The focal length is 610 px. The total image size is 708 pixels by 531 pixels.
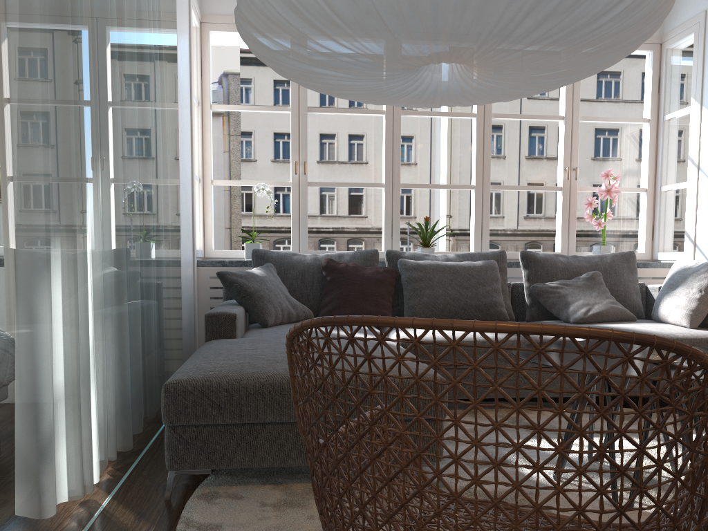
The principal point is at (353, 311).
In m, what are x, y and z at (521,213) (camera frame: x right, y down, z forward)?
(14.33, -8.33, 52.25)

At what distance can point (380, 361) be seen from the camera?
7.41ft

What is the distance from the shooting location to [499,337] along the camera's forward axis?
125 inches

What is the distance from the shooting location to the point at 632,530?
82 centimetres

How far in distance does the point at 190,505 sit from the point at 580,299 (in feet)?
8.90

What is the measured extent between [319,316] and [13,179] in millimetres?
2406

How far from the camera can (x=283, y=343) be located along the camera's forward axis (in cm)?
265

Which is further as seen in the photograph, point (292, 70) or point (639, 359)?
point (292, 70)

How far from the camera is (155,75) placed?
9.24ft

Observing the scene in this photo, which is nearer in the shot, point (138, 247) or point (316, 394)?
point (316, 394)

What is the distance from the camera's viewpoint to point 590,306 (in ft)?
12.1

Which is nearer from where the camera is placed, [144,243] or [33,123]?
[33,123]

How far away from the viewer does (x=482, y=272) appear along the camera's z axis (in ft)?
12.7

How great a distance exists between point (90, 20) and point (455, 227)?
5366cm

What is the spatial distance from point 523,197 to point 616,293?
5067cm

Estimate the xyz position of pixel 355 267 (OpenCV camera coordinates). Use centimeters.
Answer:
(1, -27, 381)

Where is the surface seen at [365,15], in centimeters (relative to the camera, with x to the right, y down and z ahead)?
(3, -84, 173)

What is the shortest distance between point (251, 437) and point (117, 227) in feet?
2.90

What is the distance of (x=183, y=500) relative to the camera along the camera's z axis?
2047mm

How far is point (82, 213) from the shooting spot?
1.80 m

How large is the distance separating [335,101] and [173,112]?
5812cm

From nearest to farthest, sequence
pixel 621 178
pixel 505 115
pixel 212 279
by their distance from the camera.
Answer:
pixel 212 279 → pixel 505 115 → pixel 621 178

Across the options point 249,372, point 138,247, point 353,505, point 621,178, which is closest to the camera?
point 353,505
